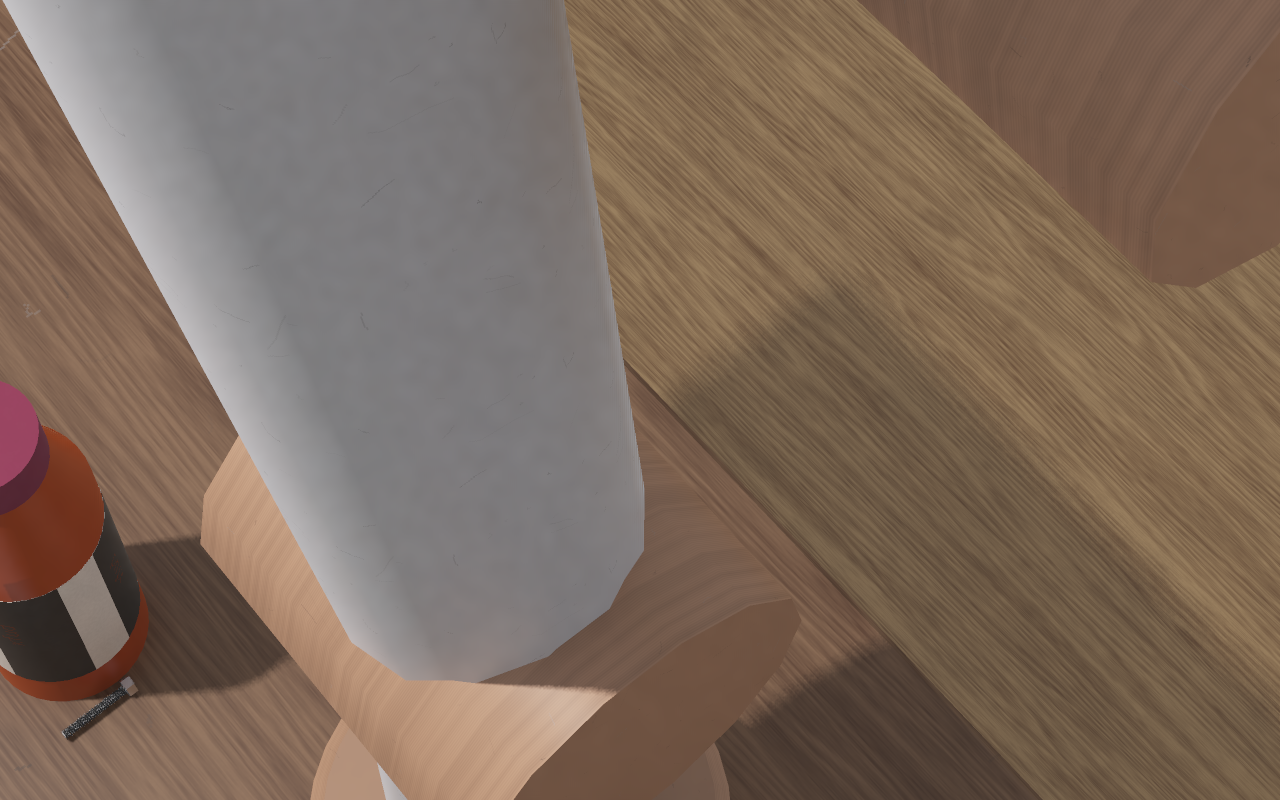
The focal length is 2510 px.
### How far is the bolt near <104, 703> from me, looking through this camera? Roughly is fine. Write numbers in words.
Sixty-seven centimetres.

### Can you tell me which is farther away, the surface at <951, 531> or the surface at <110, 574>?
The surface at <951, 531>.

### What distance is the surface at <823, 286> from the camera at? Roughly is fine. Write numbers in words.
One hundred seventy-seven centimetres.

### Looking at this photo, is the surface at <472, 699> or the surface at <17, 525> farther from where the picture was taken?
The surface at <17, 525>.

